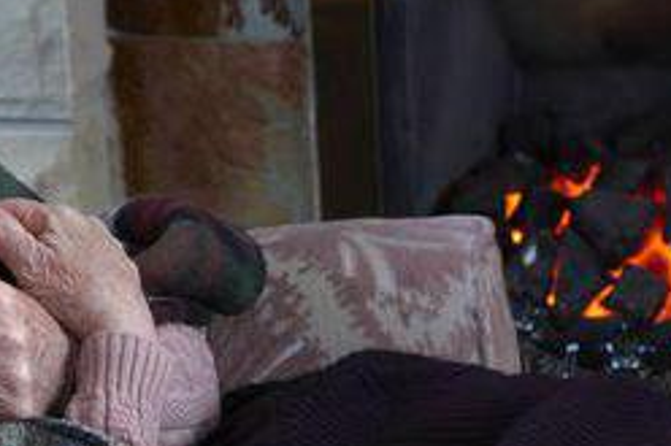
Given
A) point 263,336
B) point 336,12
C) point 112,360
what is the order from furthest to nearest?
point 336,12 → point 263,336 → point 112,360

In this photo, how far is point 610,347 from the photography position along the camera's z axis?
248 cm

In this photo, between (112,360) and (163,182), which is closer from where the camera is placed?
(112,360)

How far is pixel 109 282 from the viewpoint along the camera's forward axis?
1.48 m

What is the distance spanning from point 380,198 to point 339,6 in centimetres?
22

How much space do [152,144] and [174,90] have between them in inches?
2.5

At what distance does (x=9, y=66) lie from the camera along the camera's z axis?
240 cm

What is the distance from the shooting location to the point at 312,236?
177 cm

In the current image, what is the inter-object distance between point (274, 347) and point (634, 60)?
109cm

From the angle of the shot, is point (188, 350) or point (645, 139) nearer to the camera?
point (188, 350)

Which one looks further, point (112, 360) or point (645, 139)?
point (645, 139)

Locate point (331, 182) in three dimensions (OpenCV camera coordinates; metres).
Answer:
(0.00, -0.04, 2.54)

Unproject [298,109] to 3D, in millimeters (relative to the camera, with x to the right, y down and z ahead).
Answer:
(-38, -119, 2526)

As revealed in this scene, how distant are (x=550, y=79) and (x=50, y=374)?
4.63 feet

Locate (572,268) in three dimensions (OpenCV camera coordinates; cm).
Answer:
(25, 5, 253)

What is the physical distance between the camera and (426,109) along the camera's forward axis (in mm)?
2608

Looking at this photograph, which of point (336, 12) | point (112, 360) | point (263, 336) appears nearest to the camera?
point (112, 360)

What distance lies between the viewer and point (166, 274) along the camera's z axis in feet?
5.26

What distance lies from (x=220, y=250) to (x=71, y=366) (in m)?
0.22

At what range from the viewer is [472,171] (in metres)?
2.69

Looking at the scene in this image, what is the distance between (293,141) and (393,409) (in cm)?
98

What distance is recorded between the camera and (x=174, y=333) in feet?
5.27

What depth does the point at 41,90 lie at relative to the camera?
241 cm
